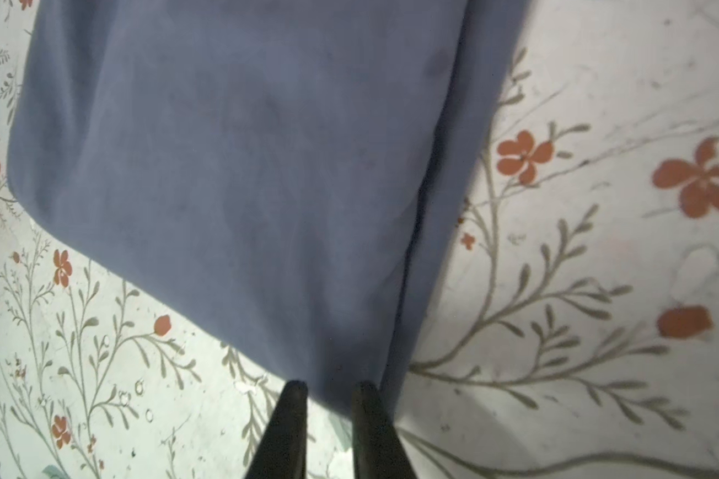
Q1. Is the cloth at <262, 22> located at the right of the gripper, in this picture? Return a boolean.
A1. False

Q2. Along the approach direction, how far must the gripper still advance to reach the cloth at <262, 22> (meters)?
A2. 0.057 meters.

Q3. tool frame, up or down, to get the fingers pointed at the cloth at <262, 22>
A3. Up.

